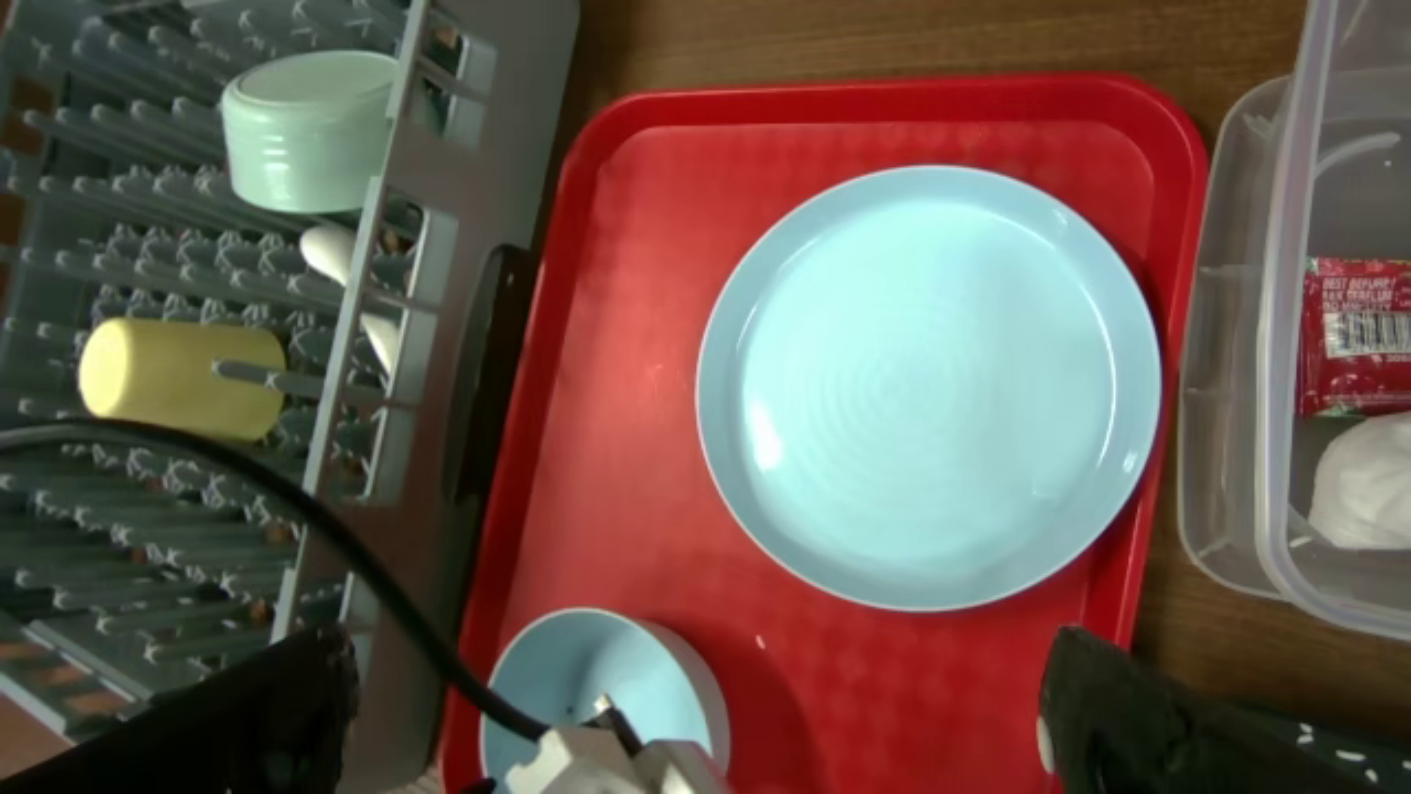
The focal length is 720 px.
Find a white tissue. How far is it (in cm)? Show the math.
Location: (1359, 517)
Opposite edges: (1359, 424), (1359, 548)
Apparent size = 548 - 424 = 124 px
Physical size ~ 3.8 cm
Distance = focal length * physical size / apparent size = 720 * 3.8 / 124 = 22.1 cm
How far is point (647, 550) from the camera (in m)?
0.35
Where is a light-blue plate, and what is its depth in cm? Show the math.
Location: (929, 378)
Opposite edges: (697, 389), (1158, 389)
Apparent size = 1158 - 697 = 461 px
Physical size ~ 18.5 cm
Distance = focal length * physical size / apparent size = 720 * 18.5 / 461 = 28.9 cm
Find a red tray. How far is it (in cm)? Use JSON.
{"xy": [885, 698], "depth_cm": 29.8}
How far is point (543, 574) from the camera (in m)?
0.38
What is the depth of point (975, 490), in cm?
29.1
